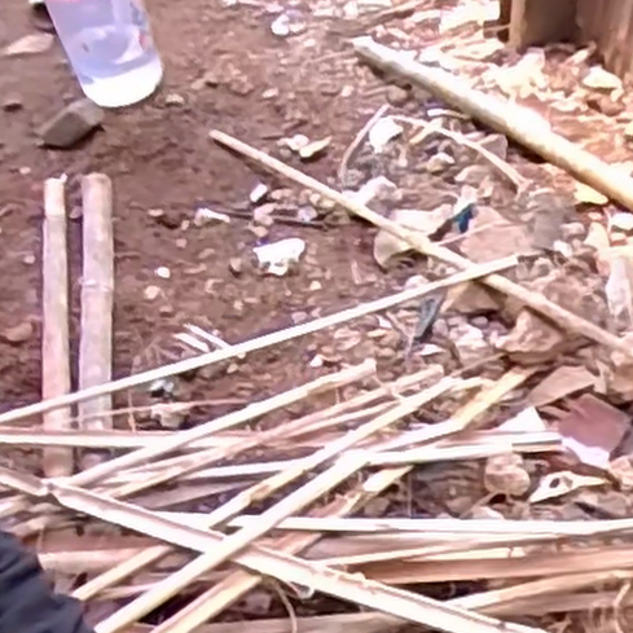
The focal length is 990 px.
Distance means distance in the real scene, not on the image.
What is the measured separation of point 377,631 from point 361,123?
0.890 meters

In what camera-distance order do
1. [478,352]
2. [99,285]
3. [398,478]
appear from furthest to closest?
[99,285] > [478,352] > [398,478]

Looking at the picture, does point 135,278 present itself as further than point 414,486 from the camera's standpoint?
Yes

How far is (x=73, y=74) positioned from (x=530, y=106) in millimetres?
809

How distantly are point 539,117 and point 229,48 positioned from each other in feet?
2.088

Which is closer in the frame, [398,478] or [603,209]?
[398,478]

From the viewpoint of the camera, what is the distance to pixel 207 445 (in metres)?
1.071

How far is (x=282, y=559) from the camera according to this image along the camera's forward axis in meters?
0.923

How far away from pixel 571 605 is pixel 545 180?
2.021 feet

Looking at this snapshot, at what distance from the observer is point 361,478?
1.019 metres

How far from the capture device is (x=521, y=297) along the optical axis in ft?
3.861

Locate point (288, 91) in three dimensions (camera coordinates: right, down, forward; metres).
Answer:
(-0.049, -0.384, 1.676)

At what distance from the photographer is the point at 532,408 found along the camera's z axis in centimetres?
110.7

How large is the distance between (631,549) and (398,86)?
94.1 centimetres

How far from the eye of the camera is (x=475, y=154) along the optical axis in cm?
138.9

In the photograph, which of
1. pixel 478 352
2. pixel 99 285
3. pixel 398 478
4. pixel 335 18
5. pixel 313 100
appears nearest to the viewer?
pixel 398 478

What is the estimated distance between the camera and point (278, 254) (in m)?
1.342

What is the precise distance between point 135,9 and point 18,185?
38.7 centimetres

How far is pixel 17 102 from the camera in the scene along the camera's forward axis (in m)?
1.726

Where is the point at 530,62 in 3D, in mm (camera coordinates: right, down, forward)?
(343, -408, 1580)

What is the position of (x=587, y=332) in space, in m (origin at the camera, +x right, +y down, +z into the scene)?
(0.304, 0.017, 1.110)

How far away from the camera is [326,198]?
1.415 m

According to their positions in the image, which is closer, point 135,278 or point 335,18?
point 135,278
